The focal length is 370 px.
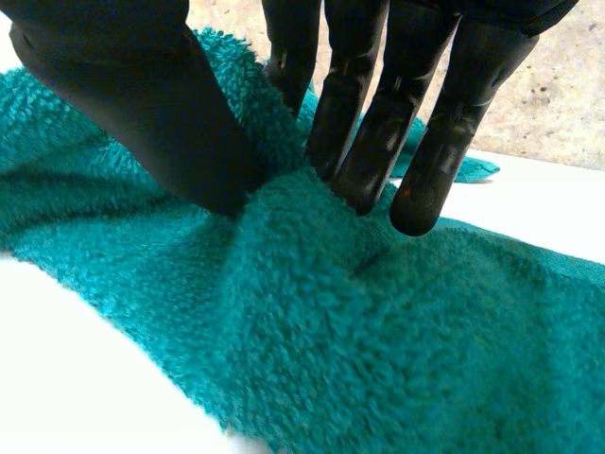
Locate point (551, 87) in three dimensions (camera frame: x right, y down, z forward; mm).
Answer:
(277, -150, 404)

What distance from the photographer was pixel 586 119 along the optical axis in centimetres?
39.7

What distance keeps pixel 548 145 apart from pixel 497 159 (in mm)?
60

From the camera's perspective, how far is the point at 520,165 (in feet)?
1.331

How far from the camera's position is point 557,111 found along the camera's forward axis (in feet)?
1.338

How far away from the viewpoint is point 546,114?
0.414 meters

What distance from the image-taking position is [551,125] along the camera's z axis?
41.4 centimetres

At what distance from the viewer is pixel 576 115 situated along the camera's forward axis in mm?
400

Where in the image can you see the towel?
(331,340)

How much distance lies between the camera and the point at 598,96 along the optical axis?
0.386 meters

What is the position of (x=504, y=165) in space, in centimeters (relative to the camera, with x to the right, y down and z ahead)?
(22.0, -6.2, 39.7)

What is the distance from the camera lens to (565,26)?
383 millimetres
